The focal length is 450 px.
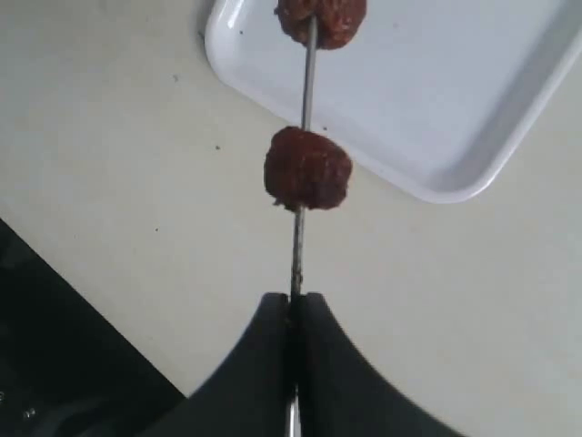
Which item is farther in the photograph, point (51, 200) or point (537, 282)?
point (51, 200)

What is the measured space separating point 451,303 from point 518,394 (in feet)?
0.21

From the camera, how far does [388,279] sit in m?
0.28

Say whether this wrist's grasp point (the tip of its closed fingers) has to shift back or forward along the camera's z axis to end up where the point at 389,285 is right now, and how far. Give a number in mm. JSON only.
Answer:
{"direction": "forward", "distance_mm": 158}

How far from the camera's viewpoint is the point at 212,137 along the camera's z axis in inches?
11.87

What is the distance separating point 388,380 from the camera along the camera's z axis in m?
0.29

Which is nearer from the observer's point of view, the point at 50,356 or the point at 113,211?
the point at 113,211

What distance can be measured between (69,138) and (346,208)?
21.4cm

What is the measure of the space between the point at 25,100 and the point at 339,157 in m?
0.33

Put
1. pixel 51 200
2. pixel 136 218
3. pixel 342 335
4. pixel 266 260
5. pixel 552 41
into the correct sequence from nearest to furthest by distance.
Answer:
pixel 342 335 < pixel 552 41 < pixel 266 260 < pixel 136 218 < pixel 51 200

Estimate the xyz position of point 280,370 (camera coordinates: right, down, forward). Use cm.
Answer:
(-0.2, 3.1, 8.1)

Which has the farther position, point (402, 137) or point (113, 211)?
point (113, 211)

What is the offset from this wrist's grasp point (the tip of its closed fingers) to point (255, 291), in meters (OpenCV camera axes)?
(-0.025, 0.029, 0.187)

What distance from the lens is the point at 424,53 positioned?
0.25 meters

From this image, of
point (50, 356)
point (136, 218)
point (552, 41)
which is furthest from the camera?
point (50, 356)

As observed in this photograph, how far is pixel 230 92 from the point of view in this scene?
29.3 cm

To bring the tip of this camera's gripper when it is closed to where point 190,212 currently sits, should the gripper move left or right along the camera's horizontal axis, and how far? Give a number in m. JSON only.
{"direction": "left", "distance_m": 0.071}

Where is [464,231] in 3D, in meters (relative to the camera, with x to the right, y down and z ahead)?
(0.101, 0.018, 0.260)

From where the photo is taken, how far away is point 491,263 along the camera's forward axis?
0.847 ft

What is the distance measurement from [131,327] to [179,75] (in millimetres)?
191

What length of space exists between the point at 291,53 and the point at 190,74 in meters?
0.07

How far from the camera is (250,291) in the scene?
308 millimetres

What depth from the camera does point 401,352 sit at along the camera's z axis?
0.28 m

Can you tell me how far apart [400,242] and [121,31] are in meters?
0.23

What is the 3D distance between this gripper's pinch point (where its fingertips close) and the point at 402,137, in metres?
0.17

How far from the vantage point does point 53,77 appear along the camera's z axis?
0.34 meters

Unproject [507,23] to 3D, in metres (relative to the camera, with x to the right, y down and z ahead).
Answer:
(0.115, -0.093, 0.239)
